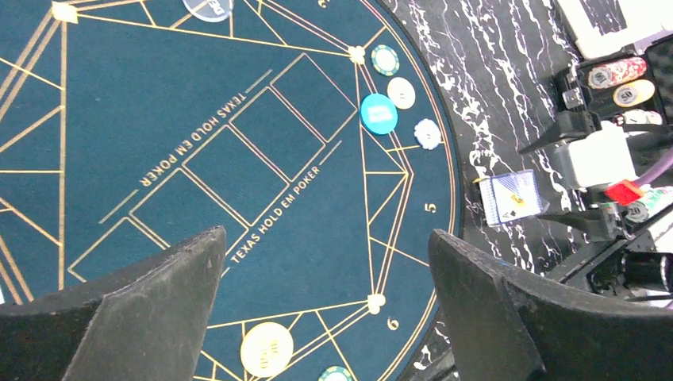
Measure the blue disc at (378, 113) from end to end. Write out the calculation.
Physical span ≈ 5.1 cm
Edges: (378, 94), (378, 134)
Apparent span = 134 - 94 = 40 px
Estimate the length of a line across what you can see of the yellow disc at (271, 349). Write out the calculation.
Physical span ≈ 5.1 cm
Edges: (240, 349), (293, 349)
Apparent span = 293 - 240 = 53 px
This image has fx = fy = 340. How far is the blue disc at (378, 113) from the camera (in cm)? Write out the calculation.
Distance from the camera = focal length * physical span / apparent span = 340 * 5.1 / 40 = 43.3 cm
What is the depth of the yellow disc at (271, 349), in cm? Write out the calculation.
Distance from the camera = focal length * physical span / apparent span = 340 * 5.1 / 53 = 32.7 cm
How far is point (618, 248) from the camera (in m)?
0.571
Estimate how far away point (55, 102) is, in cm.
28.8
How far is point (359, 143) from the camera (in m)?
0.404
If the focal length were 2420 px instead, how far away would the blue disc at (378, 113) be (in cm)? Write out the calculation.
Distance from the camera = focal length * physical span / apparent span = 2420 * 5.1 / 40 = 308.6 cm
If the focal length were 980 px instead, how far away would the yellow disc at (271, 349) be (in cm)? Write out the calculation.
Distance from the camera = focal length * physical span / apparent span = 980 * 5.1 / 53 = 94.3 cm
